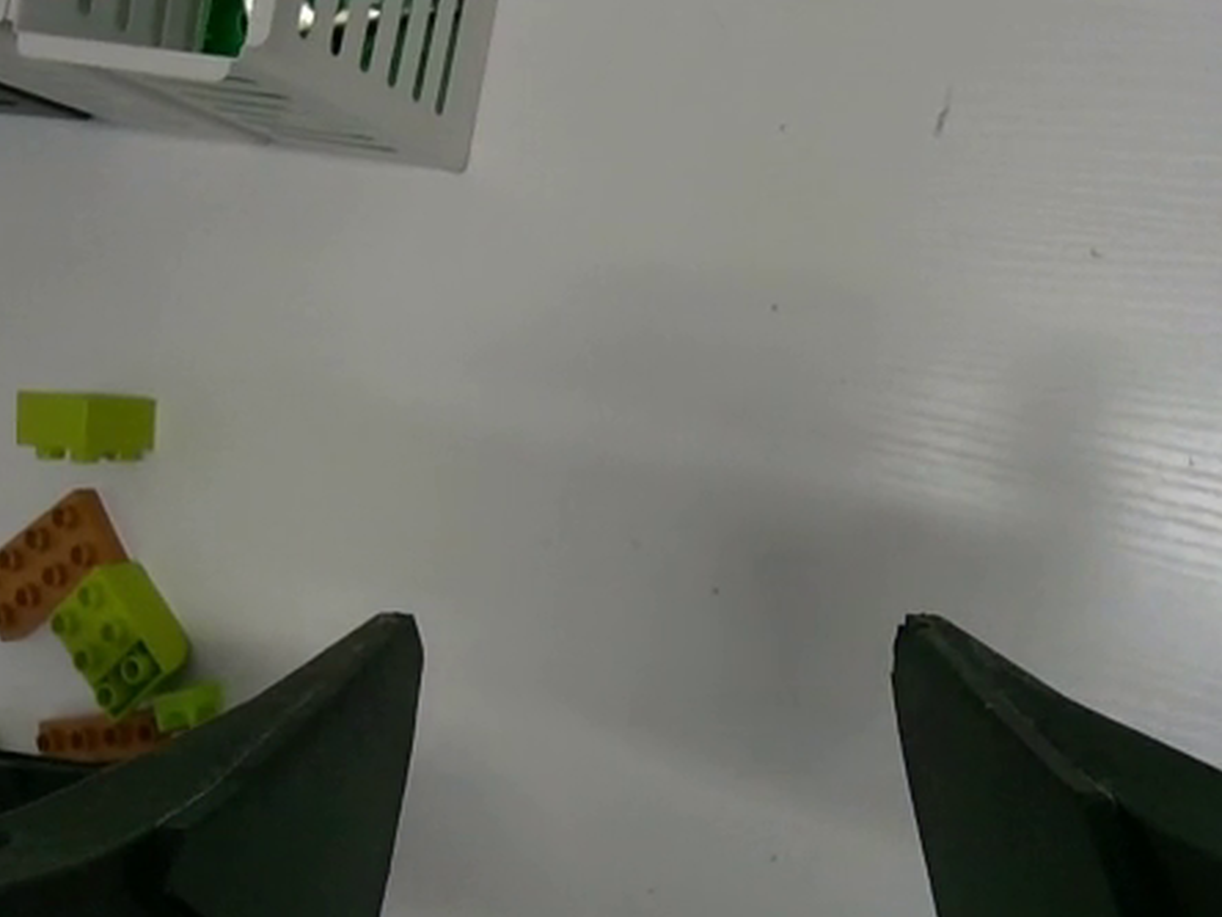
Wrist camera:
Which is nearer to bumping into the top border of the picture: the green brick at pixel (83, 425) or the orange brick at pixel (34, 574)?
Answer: the green brick
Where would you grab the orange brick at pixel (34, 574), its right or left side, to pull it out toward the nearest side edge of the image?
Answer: left
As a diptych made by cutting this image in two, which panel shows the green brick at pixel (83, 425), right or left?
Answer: left
